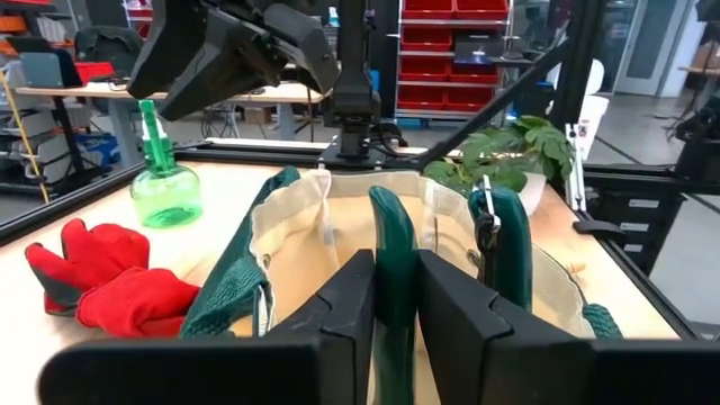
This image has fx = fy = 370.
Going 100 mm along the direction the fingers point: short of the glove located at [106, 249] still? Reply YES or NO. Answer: YES
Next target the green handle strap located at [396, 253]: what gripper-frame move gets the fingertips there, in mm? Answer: left 1; up 11; back 11
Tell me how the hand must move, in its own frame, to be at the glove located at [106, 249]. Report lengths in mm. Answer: left 247; down 96; forward 201
